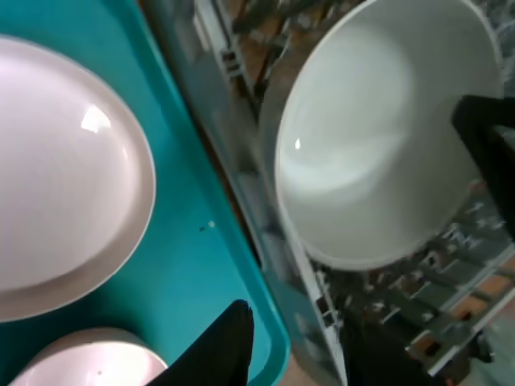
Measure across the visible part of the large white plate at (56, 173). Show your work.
Actual span ≈ 17.8 cm
Edge pixels: (54, 54), (54, 308)
Span in pixels = 308 - 54 = 254 px
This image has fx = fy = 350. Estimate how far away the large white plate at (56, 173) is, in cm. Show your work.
Depth = focal length × actual span / span in pixels = 350 × 17.8 / 254 = 24.5 cm
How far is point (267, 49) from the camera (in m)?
0.32
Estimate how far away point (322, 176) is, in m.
0.20
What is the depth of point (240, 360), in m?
0.08
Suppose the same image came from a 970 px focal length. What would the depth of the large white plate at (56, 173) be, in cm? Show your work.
Depth = focal length × actual span / span in pixels = 970 × 17.8 / 254 = 68.0 cm
